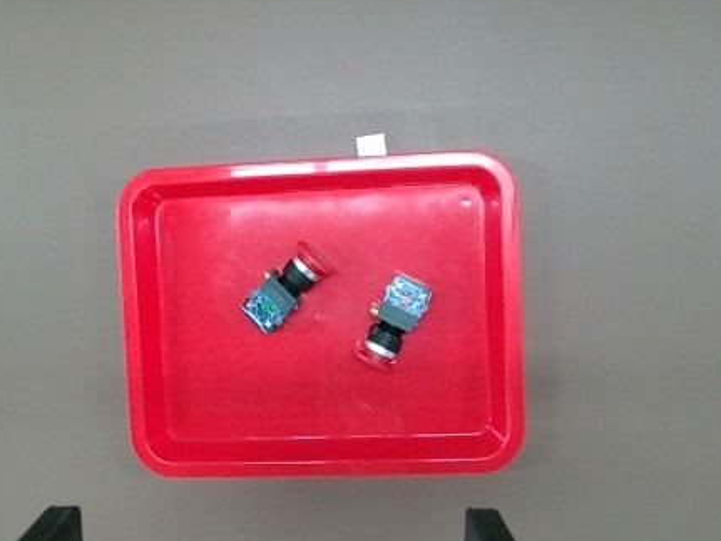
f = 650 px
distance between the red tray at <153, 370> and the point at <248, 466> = 11.7 cm
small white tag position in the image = <365, 143>
